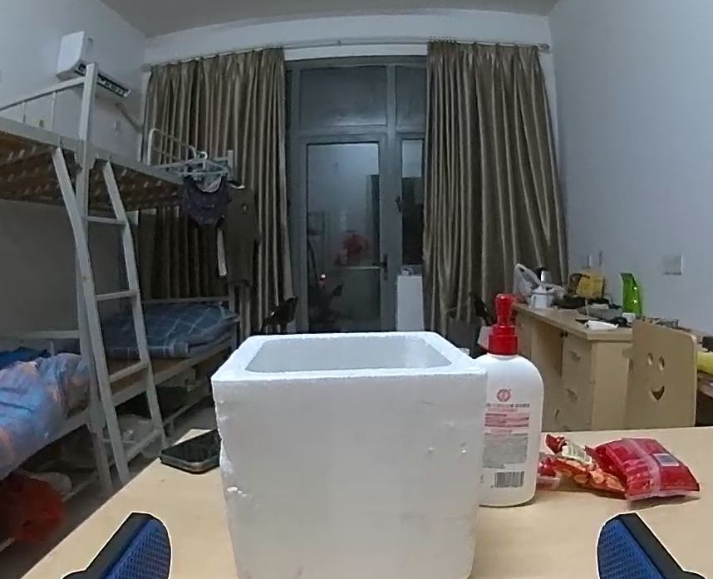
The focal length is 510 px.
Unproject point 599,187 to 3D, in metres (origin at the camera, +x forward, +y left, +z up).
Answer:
(2.904, -1.492, 0.681)

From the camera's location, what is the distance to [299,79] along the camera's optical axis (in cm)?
396.8

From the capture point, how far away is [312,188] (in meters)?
4.000

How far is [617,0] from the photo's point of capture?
230.4 cm

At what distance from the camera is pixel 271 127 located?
149.77 inches

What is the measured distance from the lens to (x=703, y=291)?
1.735m

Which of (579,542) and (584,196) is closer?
(579,542)

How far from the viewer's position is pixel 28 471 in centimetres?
180.9

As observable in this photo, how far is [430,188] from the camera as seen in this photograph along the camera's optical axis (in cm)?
374.5

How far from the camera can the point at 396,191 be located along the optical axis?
155.32 inches

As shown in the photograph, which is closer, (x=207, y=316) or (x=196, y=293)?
(x=207, y=316)

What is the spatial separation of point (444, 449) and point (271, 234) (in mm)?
3616

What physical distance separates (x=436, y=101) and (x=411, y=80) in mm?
350

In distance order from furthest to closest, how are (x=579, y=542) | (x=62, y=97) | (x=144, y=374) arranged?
(x=62, y=97)
(x=144, y=374)
(x=579, y=542)

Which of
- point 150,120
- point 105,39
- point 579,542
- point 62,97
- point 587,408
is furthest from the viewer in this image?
point 150,120

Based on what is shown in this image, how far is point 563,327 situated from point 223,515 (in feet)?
5.927

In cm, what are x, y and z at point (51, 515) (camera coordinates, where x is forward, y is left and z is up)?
(141.7, 107.8, -73.2)

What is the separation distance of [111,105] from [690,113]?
148.07 inches

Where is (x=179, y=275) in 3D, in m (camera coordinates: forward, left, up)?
(3.899, 1.402, 0.140)

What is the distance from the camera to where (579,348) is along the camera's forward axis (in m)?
1.803

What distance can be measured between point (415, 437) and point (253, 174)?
3.738 m

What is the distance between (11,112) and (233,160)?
1.772 meters

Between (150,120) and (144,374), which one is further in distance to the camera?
(150,120)
